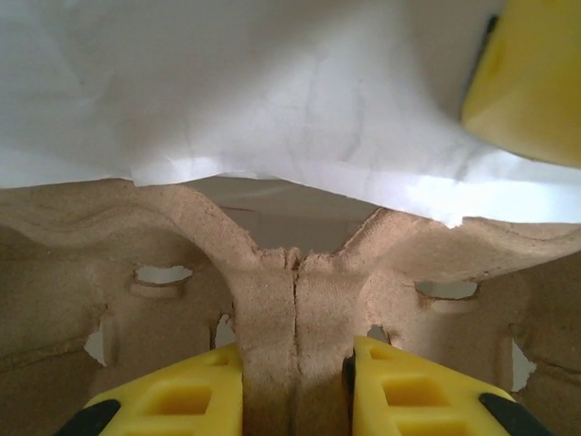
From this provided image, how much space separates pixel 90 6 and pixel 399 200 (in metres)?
0.066

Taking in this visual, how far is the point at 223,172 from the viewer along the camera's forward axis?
2.97 inches

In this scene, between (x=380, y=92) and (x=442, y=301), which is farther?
(x=442, y=301)

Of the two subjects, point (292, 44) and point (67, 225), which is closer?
point (292, 44)

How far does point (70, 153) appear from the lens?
7.4 centimetres

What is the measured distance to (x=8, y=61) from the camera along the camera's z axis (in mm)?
66

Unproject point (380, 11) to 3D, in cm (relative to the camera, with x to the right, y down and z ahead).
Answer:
(1.5, -3.4, 6.1)

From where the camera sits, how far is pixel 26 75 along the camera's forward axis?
2.65 inches

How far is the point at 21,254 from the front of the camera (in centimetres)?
10.0

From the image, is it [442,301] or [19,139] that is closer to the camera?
[19,139]

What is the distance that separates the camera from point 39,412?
4.13 inches

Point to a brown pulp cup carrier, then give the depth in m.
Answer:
(292, 295), 0.074 m

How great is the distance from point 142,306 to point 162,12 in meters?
0.080

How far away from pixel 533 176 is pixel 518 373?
0.078 meters

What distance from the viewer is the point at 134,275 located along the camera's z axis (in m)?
0.111

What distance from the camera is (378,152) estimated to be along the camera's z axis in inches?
2.89

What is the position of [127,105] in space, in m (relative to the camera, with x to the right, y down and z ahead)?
(-0.031, -0.021, 0.071)
